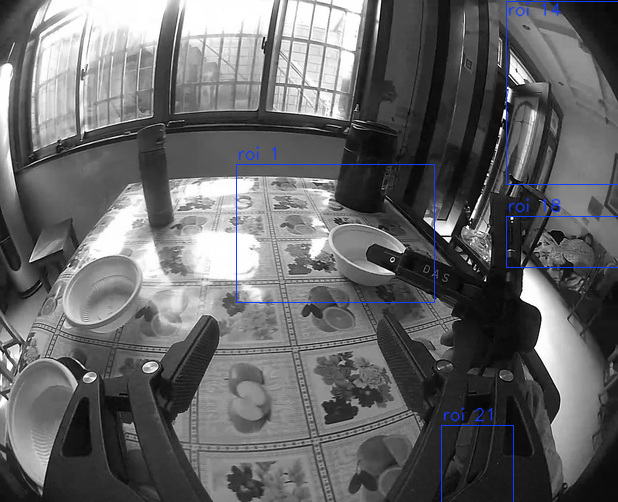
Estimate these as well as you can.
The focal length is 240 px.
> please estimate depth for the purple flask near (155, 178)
412 millimeters
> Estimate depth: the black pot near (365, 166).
574 millimeters
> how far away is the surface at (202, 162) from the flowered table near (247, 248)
1030 millimeters
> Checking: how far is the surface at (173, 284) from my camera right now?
342 millimeters
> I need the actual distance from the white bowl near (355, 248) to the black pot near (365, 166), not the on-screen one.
253 millimeters
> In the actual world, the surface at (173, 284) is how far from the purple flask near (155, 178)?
236 millimeters
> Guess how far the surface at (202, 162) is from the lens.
1218 millimeters
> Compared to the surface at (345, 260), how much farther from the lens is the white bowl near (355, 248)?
100 millimeters
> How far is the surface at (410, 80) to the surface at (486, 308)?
1656 millimeters
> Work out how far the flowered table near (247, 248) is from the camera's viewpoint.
442 millimeters
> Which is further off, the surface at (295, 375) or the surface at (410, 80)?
The surface at (410, 80)
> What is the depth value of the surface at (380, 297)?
376 millimeters
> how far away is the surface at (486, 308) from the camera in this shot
123 millimeters
